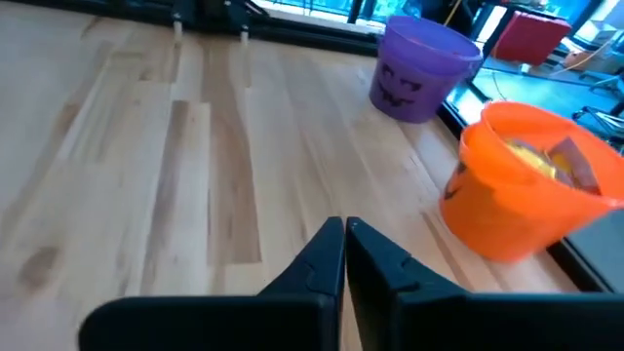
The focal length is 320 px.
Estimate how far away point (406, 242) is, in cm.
31.3
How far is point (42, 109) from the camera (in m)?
0.319
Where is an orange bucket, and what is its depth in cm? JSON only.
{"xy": [512, 210], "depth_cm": 27.5}
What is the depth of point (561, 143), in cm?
32.7
